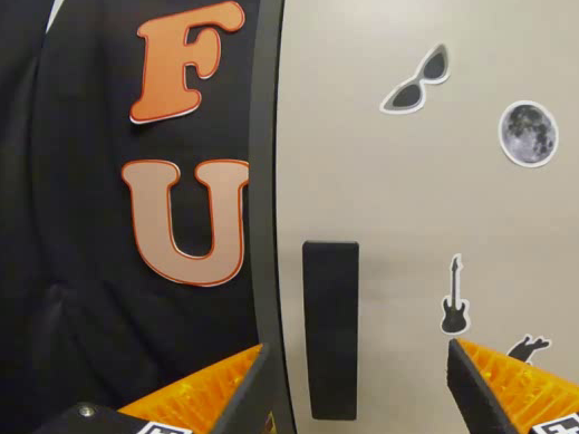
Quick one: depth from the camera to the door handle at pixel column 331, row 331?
It's roughly 21.6cm from the lens.
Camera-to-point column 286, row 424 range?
Maybe 23.7cm.
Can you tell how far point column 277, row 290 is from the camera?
Maybe 21.7cm.
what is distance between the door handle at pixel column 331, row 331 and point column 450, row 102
It comes to 17.4cm.
